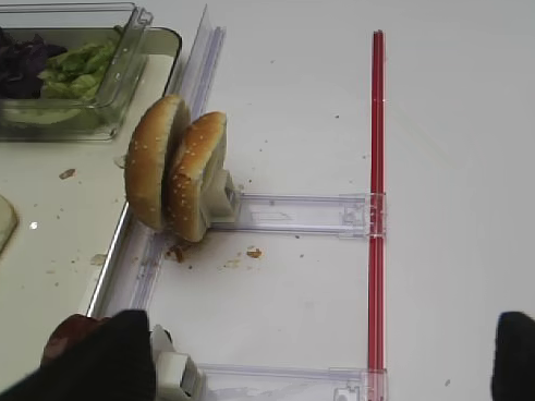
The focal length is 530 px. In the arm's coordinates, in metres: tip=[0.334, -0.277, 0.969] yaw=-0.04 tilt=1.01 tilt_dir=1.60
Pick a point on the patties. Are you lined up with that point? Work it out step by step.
Patties: at (65, 336)
Where the gripper would land if it went straight down: below the picture
Offset right in the picture ≈ -0.148 m
Offset up in the picture ≈ 0.064 m
Picture right, in the arm's axes = (cos(yaw), sin(yaw)) = (cos(-0.04), sin(-0.04)) = (0.999, -0.040)
Picture up, in the arm's axes = (-sin(yaw), cos(yaw)) = (0.040, 0.999)
Move = offset right × picture right + offset up × picture up = -0.148 × (0.999, -0.040) + 0.064 × (0.040, 0.999) = (-0.145, 0.070) m
Target = tip + move = (0.334, -0.277) + (-0.145, 0.070) = (0.189, -0.207) m
Distance to move = √((-0.145)² + 0.070²) = 0.161 m
Lined up (within 0.02 m)? 0.161 ≥ 0.02, so no
